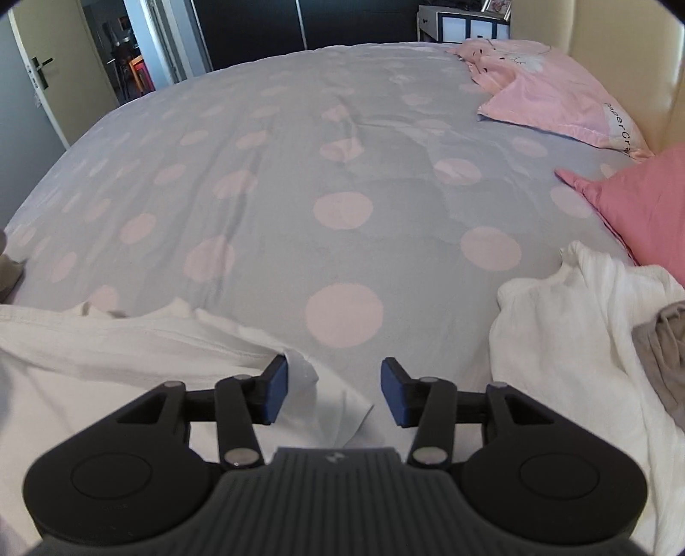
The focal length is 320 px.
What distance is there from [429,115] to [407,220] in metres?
0.305

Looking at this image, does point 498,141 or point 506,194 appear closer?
point 506,194

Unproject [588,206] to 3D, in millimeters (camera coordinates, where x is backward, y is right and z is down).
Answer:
(-342, 355, -117)

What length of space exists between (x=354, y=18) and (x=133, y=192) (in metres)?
1.786

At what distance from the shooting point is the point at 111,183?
54.4 cm

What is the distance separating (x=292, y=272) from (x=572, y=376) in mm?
273

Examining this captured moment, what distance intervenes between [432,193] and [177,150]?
51.8 centimetres

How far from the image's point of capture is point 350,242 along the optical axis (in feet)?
1.140

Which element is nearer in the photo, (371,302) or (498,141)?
(371,302)

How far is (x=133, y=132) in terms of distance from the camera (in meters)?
0.721

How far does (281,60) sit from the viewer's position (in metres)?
0.919

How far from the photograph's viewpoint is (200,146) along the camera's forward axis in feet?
1.824

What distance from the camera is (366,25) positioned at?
4.746ft

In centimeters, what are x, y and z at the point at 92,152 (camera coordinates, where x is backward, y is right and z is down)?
(-73.5, -78.9, -44.0)

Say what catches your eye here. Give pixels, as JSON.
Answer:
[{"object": "pink cushion", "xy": [642, 205]}]

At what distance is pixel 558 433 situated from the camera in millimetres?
56

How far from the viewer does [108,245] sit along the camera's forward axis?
41.1 centimetres

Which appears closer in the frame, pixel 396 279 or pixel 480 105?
pixel 396 279
